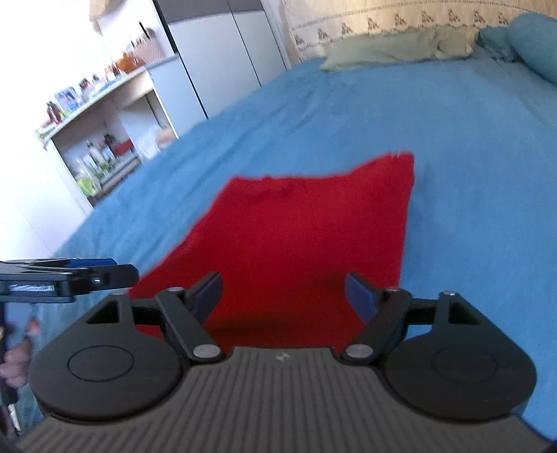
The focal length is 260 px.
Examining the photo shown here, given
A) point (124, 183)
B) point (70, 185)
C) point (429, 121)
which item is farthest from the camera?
point (70, 185)

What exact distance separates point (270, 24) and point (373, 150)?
165.5cm

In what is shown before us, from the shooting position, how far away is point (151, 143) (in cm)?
108.4

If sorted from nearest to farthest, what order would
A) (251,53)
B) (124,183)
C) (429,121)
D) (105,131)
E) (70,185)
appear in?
(429,121), (124,183), (70,185), (105,131), (251,53)

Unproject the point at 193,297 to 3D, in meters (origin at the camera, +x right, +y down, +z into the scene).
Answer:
(-0.035, 0.031, 0.093)

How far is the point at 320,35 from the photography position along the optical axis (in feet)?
4.089

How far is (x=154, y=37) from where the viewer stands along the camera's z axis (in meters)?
0.793

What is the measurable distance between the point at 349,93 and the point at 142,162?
98.5 cm

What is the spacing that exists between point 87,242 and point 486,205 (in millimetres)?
645

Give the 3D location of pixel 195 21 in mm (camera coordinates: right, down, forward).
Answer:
(-421, -948, 923)

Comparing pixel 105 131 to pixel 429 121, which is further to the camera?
pixel 105 131

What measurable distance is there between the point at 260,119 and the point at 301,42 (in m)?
1.090

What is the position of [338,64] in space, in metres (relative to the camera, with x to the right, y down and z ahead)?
(0.237, -0.659, 0.950)

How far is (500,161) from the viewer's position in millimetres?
230

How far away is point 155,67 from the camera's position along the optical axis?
2.529 feet

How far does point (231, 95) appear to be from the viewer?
1.187m

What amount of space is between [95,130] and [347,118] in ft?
4.077

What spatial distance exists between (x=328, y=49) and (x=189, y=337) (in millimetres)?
1619

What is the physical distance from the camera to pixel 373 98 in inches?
21.05

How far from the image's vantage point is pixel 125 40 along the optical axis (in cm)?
83.6

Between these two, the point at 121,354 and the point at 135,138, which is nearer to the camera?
the point at 121,354

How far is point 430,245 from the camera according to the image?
19.0 centimetres

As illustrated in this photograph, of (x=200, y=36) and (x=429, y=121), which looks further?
(x=200, y=36)
